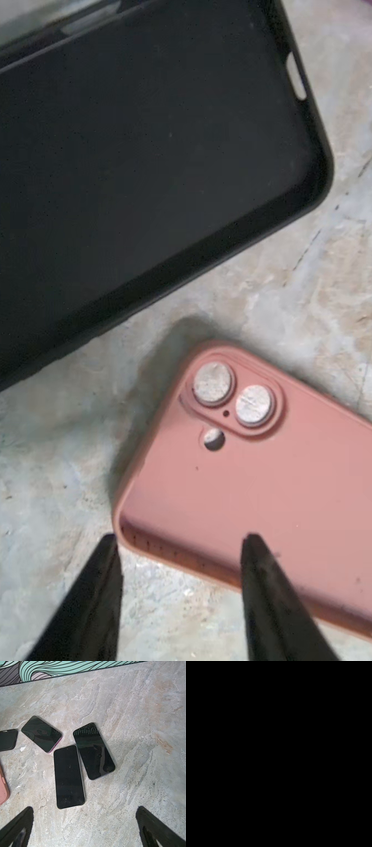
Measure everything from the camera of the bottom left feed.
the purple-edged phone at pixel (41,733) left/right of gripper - left
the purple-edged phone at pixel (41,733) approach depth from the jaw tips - 26.6 cm
